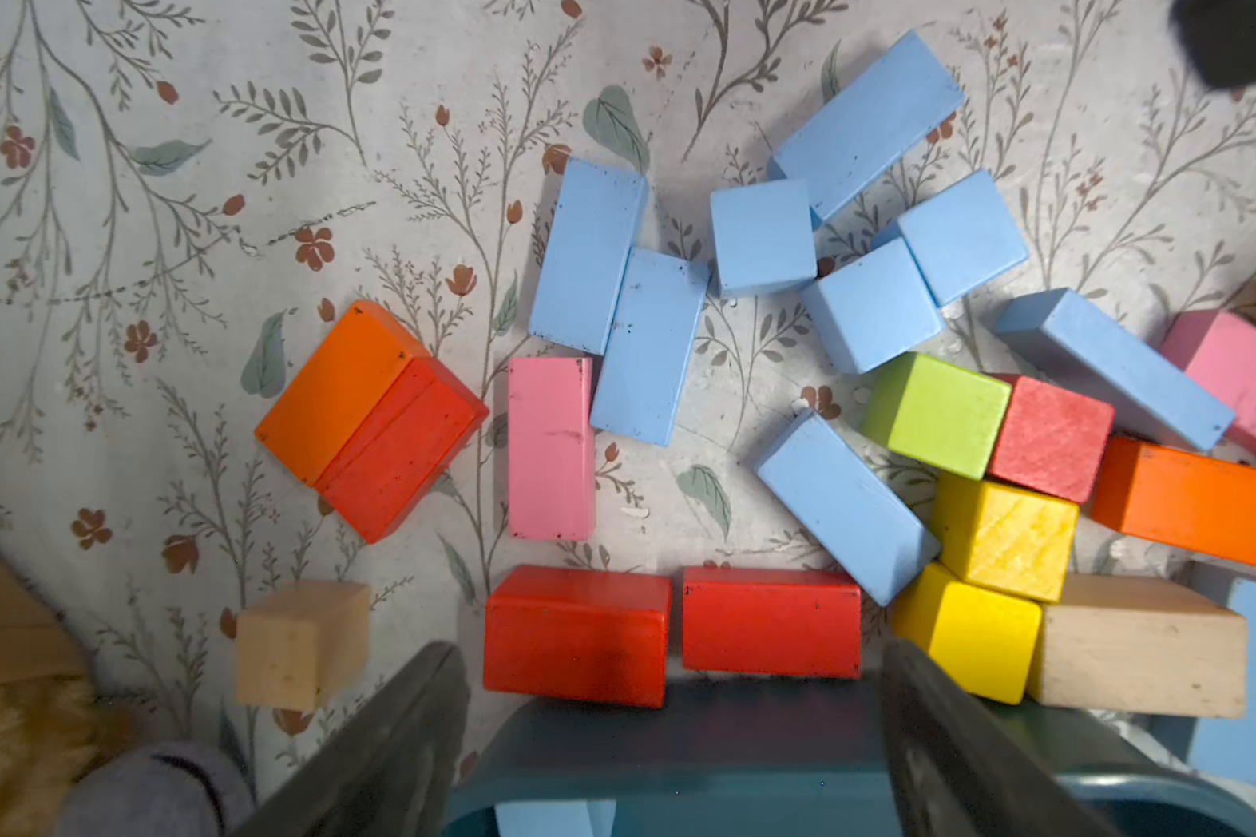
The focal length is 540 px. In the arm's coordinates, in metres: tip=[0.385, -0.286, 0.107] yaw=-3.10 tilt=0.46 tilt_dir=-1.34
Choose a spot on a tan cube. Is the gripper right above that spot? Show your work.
Tan cube: pixel (303, 636)
Going straight down, the gripper lands at: (710, 509)
Gap right in the picture ≈ -0.128 m
Gap up in the picture ≈ -0.033 m
Picture right, in the arm's axes = (cos(yaw), sin(yaw)) = (cos(-3.10), sin(-3.10)) = (-0.999, -0.042)
Picture up, in the arm's axes = (-sin(yaw), cos(yaw)) = (0.042, -0.999)
Move = gap right × picture right + gap up × picture up = -0.128 × (-0.999, -0.042) + (-0.033) × (0.042, -0.999) = (0.126, 0.038) m
Target = tip + move = (0.385, -0.286) + (0.126, 0.038) = (0.511, -0.248) m
Length of the move = √(0.126² + 0.038²) = 0.132 m
Lined up (within 0.02 m)? 0.132 ≥ 0.02, so no
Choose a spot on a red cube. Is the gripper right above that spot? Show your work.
Red cube: pixel (1053, 433)
Going straight down, the gripper lands at: (710, 509)
Gap right in the picture ≈ 0.104 m
Gap up in the picture ≈ 0.029 m
Picture right, in the arm's axes = (cos(yaw), sin(yaw)) = (cos(-3.10), sin(-3.10)) = (-0.999, -0.042)
Picture up, in the arm's axes = (-sin(yaw), cos(yaw)) = (0.042, -0.999)
Move = gap right × picture right + gap up × picture up = 0.104 × (-0.999, -0.042) + 0.029 × (0.042, -0.999) = (-0.103, -0.033) m
Target = tip + move = (0.385, -0.286) + (-0.103, -0.033) = (0.282, -0.319) m
Length of the move = √((-0.103)² + (-0.033)²) = 0.108 m
Lined up (within 0.02 m)? 0.108 ≥ 0.02, so no
